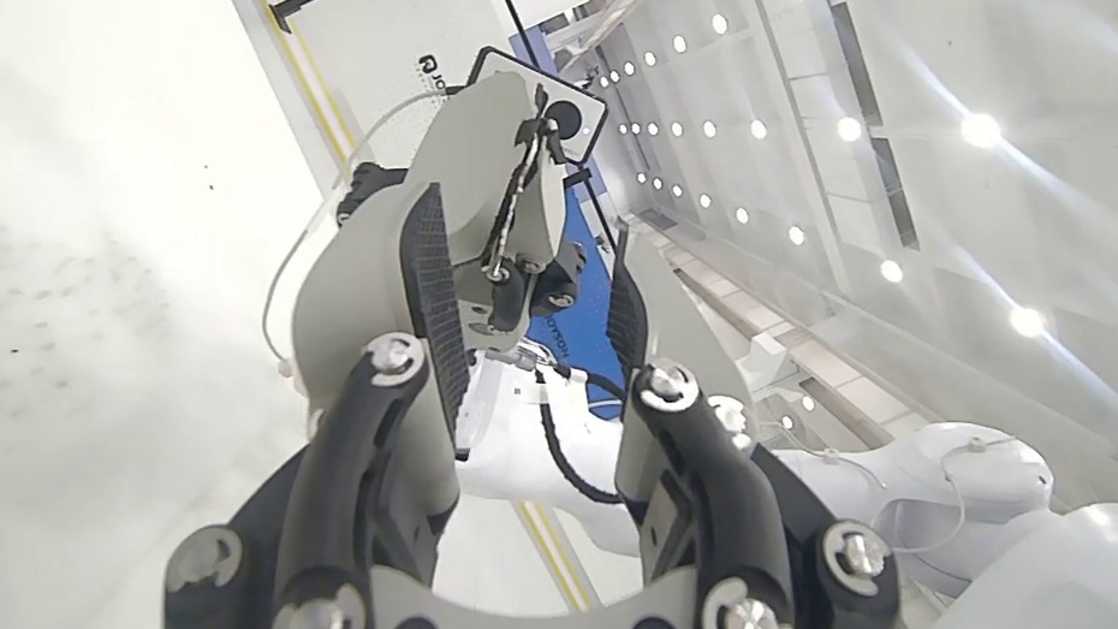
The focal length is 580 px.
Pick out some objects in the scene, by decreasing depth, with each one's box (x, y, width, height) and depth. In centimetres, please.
- ceiling light: [1009, 307, 37, 31]; 658.6 cm
- ceiling light: [961, 113, 40, 35]; 638.7 cm

